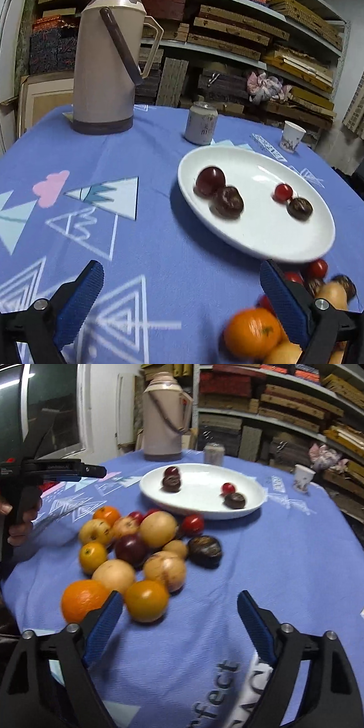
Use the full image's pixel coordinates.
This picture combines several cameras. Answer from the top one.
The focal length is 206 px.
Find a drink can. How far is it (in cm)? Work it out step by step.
Location: (200, 127)
Opposite edges: (187, 120), (215, 127)
Apparent size = √((215 - 187)² + (127 - 120)²) = 29 px
True size ≈ 6.3 cm
Depth = focal length · true size / apparent size = 206 · 6.3 / 29 = 44.8 cm
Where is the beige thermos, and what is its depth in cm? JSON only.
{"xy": [106, 61], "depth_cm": 31.6}
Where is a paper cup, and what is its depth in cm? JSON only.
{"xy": [291, 140], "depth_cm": 53.0}
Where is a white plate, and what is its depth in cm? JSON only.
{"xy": [265, 241], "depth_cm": 24.0}
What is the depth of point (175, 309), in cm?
16.5
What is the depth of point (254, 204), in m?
0.30
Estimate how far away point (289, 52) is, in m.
1.13
